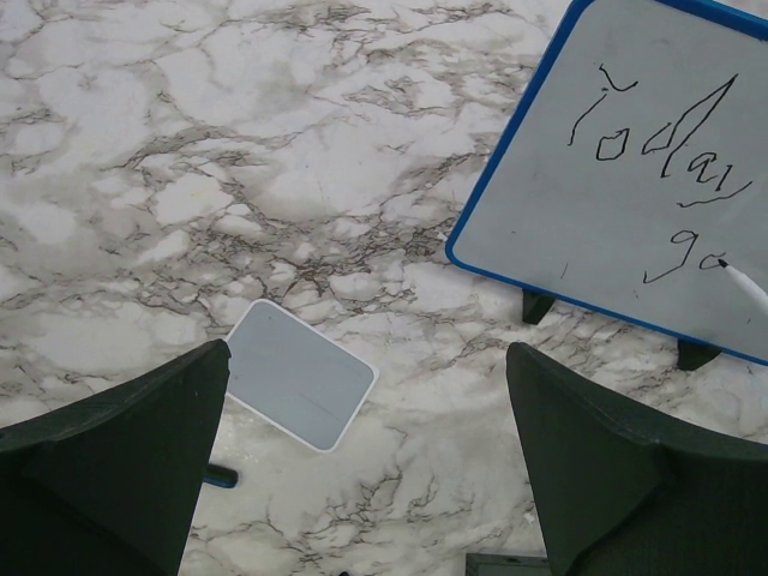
Sideways direction to move the gripper toward the whiteboard @ (625, 177)?
Answer:
right
Judging by the photo, is the white marker @ (739, 276) left of the gripper fingertips or right of them?
Answer:
right
Relative to the photo, should the whiteboard @ (625, 177) be pushed down or up so it arrives at the white marker @ (739, 276)?
Answer:
down
After the gripper moves 11 centimeters in its pointing direction, are the fingertips short of the point level with the whiteboard @ (625, 177)? Write 1 for yes and 0 for no.
Answer:
1
